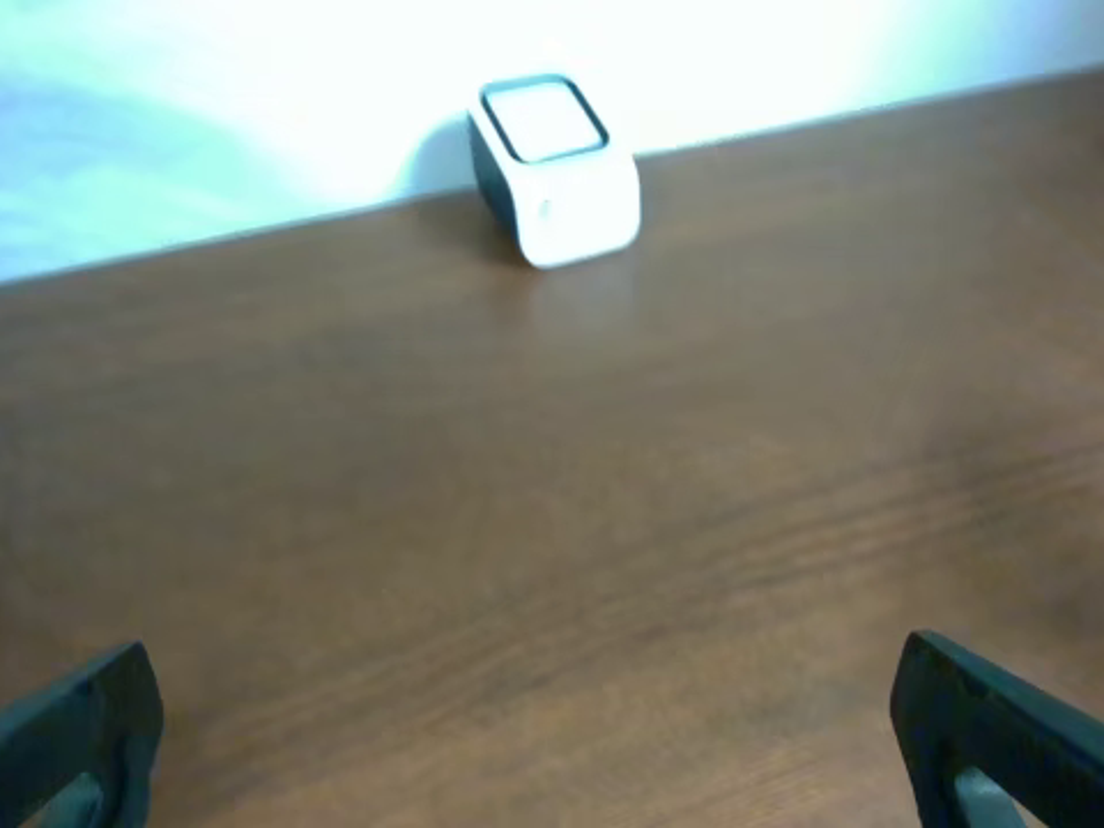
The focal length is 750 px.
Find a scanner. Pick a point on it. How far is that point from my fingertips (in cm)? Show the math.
Where the fingertips would meet: at (523, 679), depth: about 9.5 cm
Scanner: at (557, 171), depth: about 48.2 cm
Ahead = object depth - fingertip depth = 48.2 - 9.5 = 38.7 cm
Right of the fingertips: about 1.8 cm
Down from the fingertips: about -19.1 cm
Straight-line distance = sqrt(ahead^2 + right^2 + down^2) = sqrt(38.7^2 + 1.8^2 + (-19.1)^2) = 43.2 cm
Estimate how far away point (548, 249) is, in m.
0.503
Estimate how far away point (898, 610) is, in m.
0.311
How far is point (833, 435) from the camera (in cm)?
38.7
